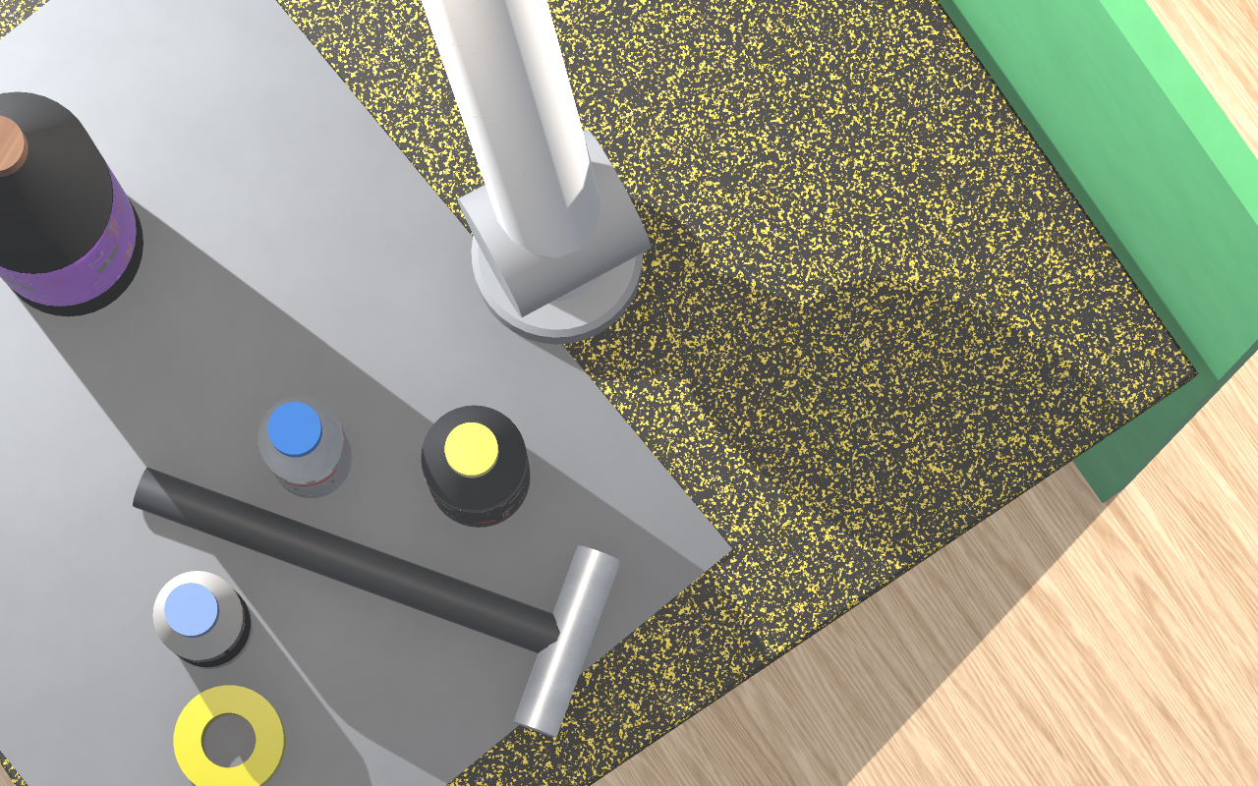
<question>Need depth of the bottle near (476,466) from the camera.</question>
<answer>2.48m</answer>
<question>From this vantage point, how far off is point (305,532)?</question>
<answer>2.59m</answer>
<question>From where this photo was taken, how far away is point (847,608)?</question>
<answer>2.61m</answer>
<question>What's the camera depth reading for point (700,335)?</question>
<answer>2.63m</answer>
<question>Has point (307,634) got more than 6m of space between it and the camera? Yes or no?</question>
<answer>no</answer>
